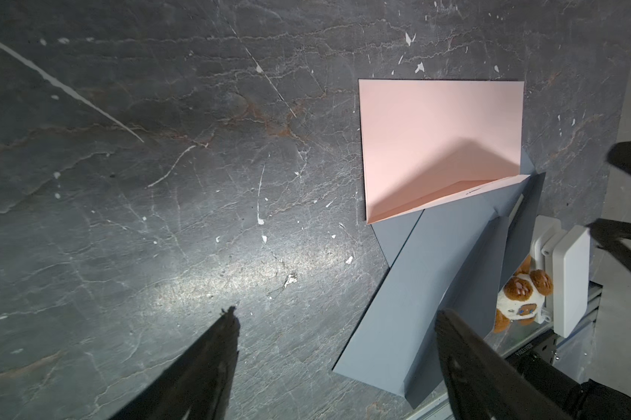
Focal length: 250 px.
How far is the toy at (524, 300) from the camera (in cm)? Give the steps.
Actual size ~ 8.9 cm
Edges: (500, 331), (546, 273)
Apparent size = sqrt((546 - 500)**2 + (331 - 273)**2) = 74 px
Distance from the camera = focal length * actual size / apparent size = 250 * 8.9 / 74 = 30.1 cm
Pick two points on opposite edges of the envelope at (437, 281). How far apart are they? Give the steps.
Actual size ~ 29.6 cm
Edges: (427, 395), (456, 81)
Apparent size = sqrt((456 - 427)**2 + (395 - 81)**2) = 315 px
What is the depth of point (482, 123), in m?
0.267
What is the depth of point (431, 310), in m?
0.277
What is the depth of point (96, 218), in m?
0.133
